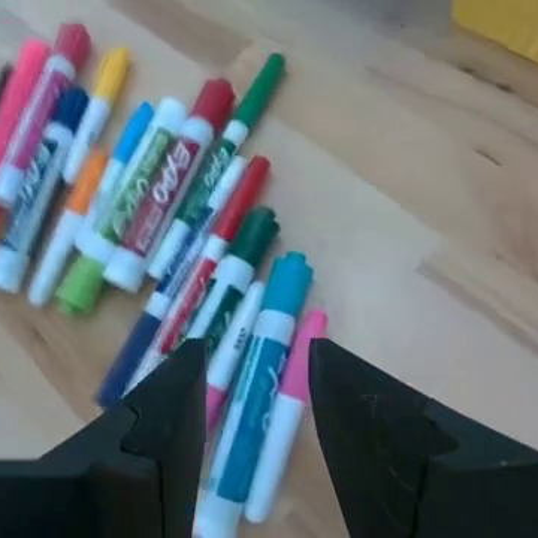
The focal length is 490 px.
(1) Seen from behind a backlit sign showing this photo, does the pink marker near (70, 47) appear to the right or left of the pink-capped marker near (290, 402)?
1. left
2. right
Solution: 2.
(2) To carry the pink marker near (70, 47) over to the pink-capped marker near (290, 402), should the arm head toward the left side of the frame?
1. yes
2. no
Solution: 2.
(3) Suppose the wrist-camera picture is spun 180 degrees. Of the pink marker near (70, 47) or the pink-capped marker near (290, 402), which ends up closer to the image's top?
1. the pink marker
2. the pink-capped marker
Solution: 2.
